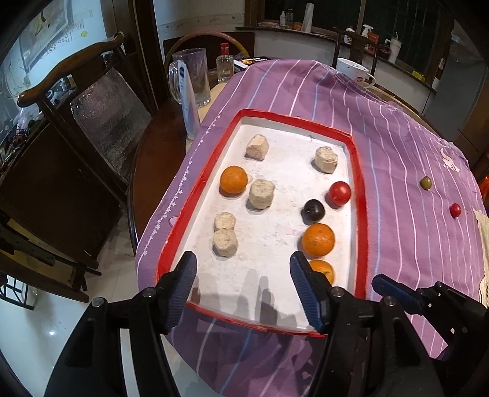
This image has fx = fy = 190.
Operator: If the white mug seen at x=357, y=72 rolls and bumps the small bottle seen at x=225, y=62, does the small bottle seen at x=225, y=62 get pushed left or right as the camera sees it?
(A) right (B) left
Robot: B
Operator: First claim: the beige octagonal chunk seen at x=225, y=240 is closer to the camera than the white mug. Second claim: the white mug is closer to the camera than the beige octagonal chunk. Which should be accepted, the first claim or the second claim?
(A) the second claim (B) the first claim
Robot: B
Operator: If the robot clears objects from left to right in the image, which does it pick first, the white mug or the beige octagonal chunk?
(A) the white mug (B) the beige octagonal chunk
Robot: B
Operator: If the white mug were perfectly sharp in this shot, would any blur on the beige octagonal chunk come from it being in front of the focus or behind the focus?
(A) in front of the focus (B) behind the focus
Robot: A
